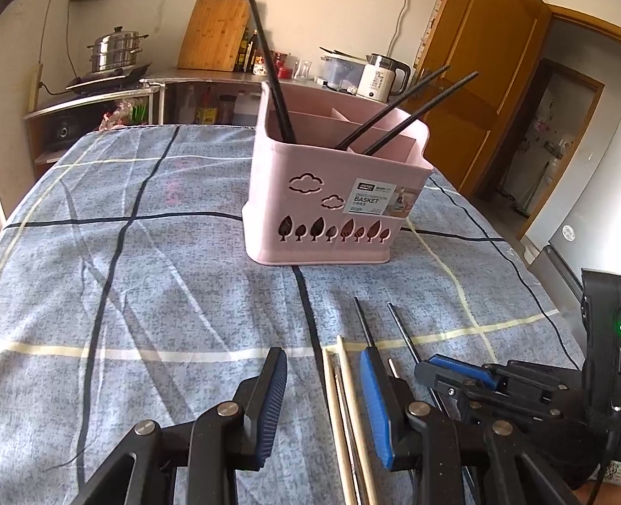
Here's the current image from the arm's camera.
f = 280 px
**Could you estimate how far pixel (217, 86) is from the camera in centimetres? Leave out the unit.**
122.6

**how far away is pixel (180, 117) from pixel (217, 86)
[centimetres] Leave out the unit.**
24.5

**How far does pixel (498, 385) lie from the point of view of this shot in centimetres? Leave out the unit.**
14.8

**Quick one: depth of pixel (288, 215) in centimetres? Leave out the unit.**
22.4

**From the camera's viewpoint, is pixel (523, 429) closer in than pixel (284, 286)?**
yes

